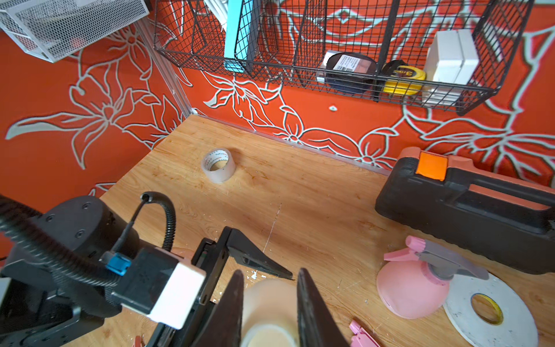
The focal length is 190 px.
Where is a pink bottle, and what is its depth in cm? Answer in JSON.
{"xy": [419, 271], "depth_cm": 27.1}
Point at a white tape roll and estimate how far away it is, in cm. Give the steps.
Pixel: (220, 175)
Edge pixels: (210, 151), (227, 179)
Size in the image = √((227 − 210)² + (179 − 151)²) = 33 px
Physical size ≈ 10.4 cm
Depth = focal length × physical size ÷ size in the image = 190 × 10.4 ÷ 33 = 59.9 cm
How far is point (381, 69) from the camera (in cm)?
28.7
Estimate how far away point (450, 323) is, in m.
0.331
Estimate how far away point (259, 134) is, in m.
0.709
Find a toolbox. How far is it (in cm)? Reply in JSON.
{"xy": [490, 212], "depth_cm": 28.2}
